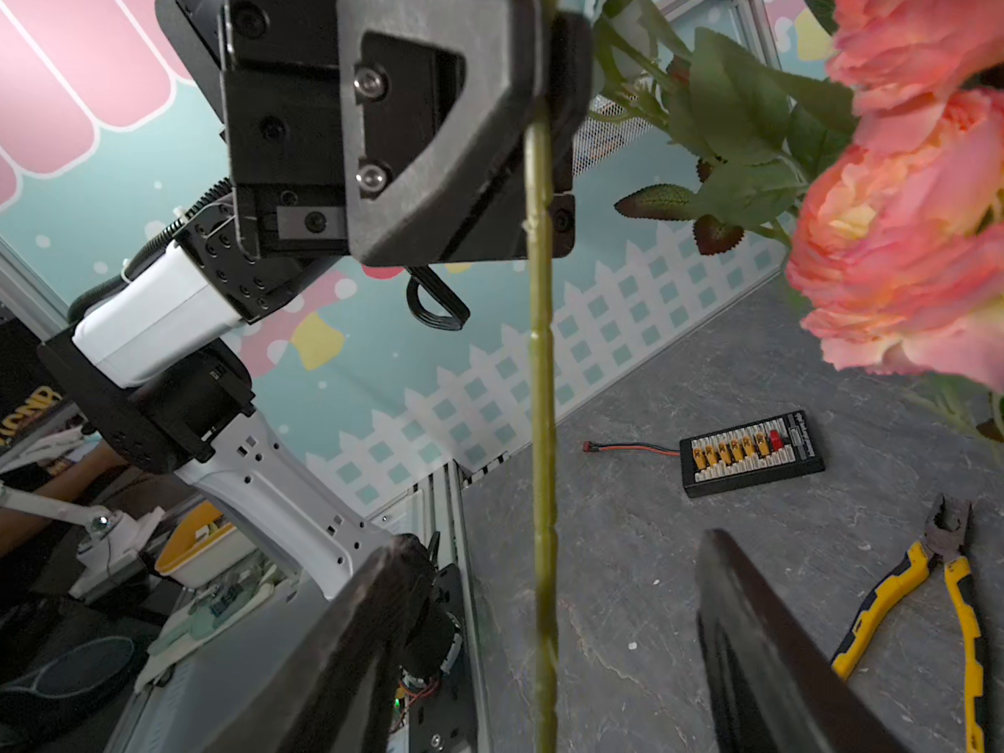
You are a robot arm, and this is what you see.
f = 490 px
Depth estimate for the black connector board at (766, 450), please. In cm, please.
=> Maybe 53.3cm.
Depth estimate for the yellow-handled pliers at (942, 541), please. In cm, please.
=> Maybe 39.0cm.
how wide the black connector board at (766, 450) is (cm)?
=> roughly 6.6cm
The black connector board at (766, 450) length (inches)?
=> Roughly 5.5in.
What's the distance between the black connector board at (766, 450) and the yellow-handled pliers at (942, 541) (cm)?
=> Estimated: 16.4cm.
